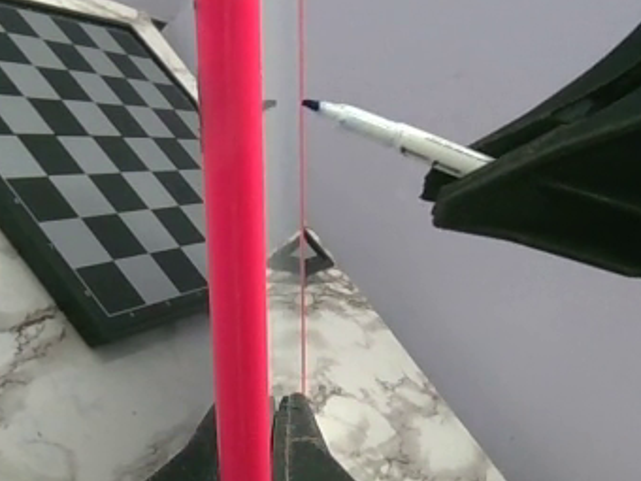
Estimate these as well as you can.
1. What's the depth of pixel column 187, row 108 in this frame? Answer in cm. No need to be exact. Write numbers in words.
Sixty-nine centimetres
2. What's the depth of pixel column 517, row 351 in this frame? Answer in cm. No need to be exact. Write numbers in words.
Seventy-one centimetres
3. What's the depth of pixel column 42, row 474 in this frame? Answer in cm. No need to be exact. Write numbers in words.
Thirty-three centimetres
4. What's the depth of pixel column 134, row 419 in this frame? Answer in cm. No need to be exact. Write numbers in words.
Forty centimetres
